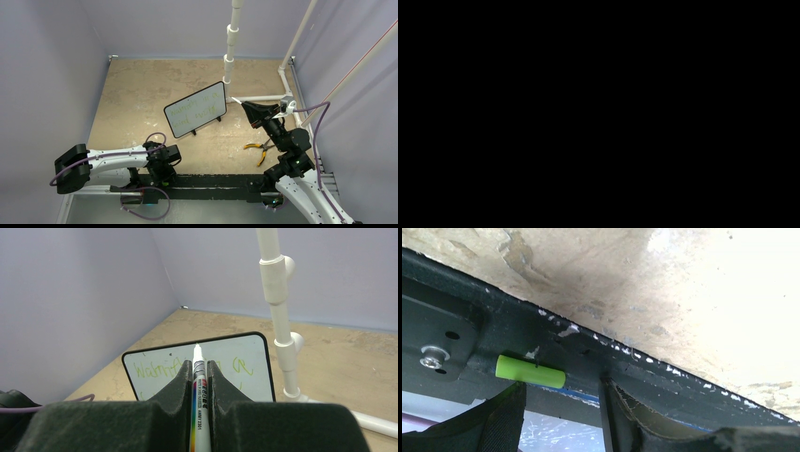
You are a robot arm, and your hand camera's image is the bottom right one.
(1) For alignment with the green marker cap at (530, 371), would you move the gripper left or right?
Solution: left
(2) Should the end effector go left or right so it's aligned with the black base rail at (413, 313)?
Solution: left
